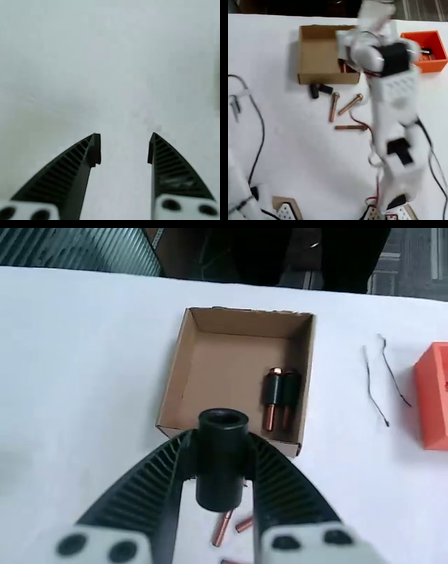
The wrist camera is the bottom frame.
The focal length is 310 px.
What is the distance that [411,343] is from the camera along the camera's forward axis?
37.2 cm

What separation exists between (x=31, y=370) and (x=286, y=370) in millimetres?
347

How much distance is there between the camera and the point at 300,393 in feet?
1.108

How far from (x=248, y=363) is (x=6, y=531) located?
34.2cm

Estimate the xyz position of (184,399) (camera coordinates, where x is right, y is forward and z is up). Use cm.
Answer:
(-5.6, 38.7, -0.4)

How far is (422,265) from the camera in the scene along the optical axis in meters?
1.151

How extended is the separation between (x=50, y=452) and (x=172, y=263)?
100.4 cm

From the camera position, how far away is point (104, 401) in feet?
1.326

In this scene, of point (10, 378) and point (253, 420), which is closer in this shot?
point (253, 420)

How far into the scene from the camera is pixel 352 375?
36.9 cm

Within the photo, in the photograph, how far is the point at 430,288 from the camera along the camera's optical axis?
3.647 feet

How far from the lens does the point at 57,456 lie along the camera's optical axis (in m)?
0.384

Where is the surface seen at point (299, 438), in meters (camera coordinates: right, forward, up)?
(0.065, 0.296, -0.040)

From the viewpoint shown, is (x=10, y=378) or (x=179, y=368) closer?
(x=179, y=368)

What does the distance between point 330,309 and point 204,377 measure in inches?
7.21

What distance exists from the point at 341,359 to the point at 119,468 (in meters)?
0.291

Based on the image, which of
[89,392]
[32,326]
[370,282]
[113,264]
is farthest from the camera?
[370,282]

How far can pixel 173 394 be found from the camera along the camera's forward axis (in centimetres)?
35.6

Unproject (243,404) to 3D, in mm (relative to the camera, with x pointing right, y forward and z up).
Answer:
(16, 372, -10)

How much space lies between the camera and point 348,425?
0.348 m

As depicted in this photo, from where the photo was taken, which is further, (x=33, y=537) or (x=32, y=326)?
(x=32, y=326)

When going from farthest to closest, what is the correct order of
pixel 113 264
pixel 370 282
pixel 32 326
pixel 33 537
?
1. pixel 370 282
2. pixel 113 264
3. pixel 32 326
4. pixel 33 537

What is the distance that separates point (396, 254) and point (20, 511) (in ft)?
4.482
